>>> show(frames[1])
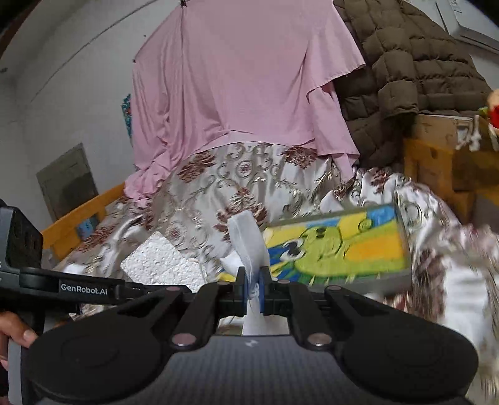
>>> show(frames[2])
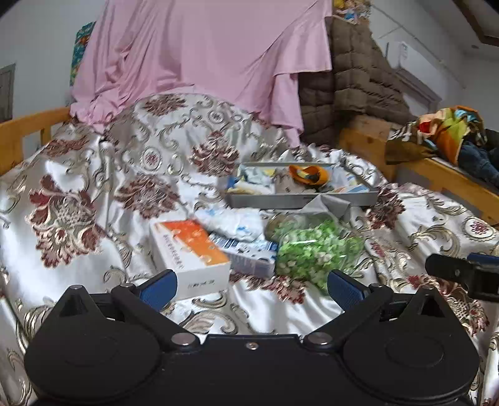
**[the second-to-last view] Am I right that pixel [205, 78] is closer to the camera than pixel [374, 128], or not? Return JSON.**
{"result": false}

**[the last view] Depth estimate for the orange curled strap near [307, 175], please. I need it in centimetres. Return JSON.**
{"result_cm": 56.0}

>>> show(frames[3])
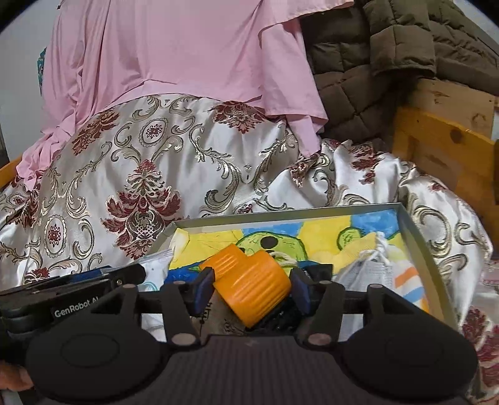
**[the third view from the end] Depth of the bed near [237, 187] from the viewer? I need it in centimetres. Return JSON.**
{"result_cm": 69.0}

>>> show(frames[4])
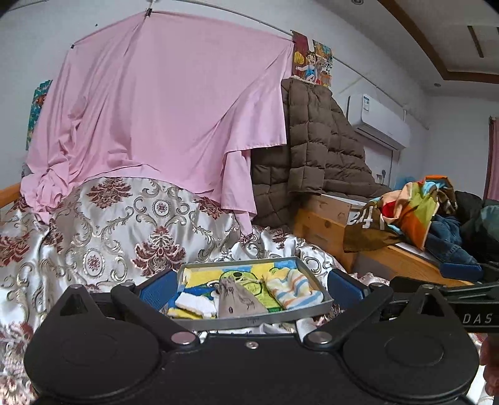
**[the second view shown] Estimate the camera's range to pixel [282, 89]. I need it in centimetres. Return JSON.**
{"result_cm": 85.5}

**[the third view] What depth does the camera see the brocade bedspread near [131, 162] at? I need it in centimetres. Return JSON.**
{"result_cm": 39.0}

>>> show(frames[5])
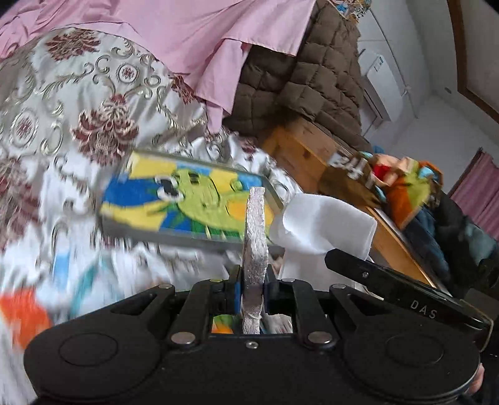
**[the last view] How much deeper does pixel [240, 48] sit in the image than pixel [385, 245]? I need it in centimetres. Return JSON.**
{"result_cm": 13.2}

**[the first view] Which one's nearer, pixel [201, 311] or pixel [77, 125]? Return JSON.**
{"result": "pixel [201, 311]"}

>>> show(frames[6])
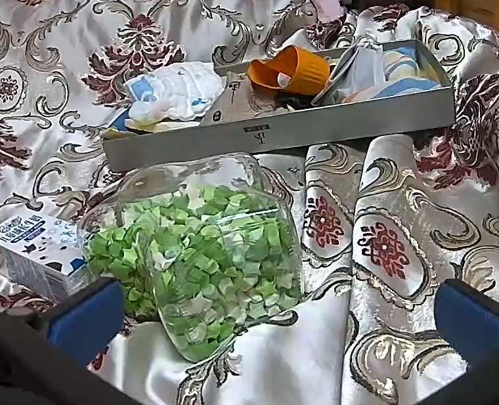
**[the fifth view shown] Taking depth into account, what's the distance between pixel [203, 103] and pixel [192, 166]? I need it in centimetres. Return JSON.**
{"result_cm": 27.0}

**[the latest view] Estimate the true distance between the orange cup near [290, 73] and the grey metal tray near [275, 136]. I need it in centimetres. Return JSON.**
{"result_cm": 8.7}

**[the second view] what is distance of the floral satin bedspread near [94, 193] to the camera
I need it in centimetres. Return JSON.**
{"result_cm": 33.7}

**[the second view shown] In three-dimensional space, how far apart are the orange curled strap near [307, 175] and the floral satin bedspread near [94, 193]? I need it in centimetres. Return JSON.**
{"result_cm": 47.2}

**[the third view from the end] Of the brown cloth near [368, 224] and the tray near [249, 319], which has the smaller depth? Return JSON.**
{"result": "tray"}

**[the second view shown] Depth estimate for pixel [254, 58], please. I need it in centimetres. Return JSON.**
{"result_cm": 101.9}

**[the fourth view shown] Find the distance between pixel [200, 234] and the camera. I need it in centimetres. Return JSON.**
{"result_cm": 71.5}

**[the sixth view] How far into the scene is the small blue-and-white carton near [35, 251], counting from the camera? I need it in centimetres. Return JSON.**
{"result_cm": 32.7}

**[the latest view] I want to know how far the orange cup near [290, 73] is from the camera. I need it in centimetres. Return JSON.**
{"result_cm": 48.8}

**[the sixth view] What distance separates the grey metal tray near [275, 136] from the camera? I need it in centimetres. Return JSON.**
{"result_cm": 44.2}

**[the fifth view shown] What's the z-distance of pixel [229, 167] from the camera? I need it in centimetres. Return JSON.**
{"result_cm": 57.1}

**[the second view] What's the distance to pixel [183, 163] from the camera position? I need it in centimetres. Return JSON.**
{"result_cm": 63.8}

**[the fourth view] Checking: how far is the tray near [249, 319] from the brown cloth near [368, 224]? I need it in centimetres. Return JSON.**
{"result_cm": 41.0}

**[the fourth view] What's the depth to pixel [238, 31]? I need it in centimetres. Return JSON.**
{"result_cm": 104.1}

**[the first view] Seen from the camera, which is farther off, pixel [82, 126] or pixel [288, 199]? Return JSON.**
{"result": "pixel [82, 126]"}

